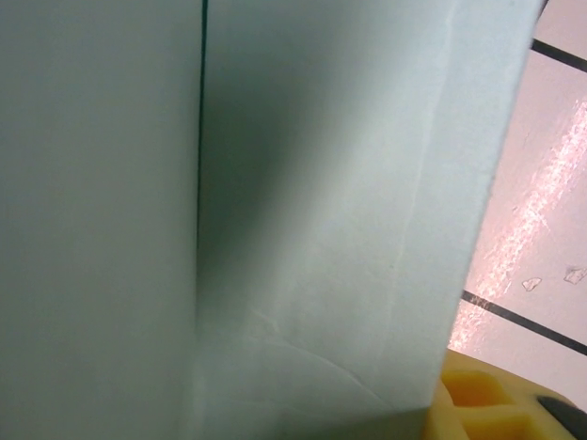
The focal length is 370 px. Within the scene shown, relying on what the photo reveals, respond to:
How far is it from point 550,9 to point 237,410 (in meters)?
0.172

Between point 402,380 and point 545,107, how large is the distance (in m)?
0.135

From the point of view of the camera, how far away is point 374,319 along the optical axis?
6.0 cm

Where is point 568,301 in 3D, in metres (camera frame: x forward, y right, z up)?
(0.154, 0.114, -0.034)

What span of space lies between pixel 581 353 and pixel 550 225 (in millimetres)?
57

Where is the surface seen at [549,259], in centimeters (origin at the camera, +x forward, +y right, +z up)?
(15.2, 10.5, -1.6)

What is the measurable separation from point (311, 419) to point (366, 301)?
0.93 inches

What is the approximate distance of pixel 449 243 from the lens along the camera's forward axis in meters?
0.056

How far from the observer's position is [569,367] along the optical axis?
0.157m

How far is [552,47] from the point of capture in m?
0.141

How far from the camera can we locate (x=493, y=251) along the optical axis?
0.154 metres

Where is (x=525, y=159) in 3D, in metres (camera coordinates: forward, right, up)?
(0.148, 0.092, 0.024)

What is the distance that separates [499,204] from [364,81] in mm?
124

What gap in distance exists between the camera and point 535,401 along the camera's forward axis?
0.204 ft

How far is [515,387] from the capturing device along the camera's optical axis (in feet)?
0.218

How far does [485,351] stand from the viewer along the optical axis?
16.0 centimetres

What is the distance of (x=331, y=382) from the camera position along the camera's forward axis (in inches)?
2.44

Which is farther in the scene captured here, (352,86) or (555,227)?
(555,227)

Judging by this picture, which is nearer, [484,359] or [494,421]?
[494,421]
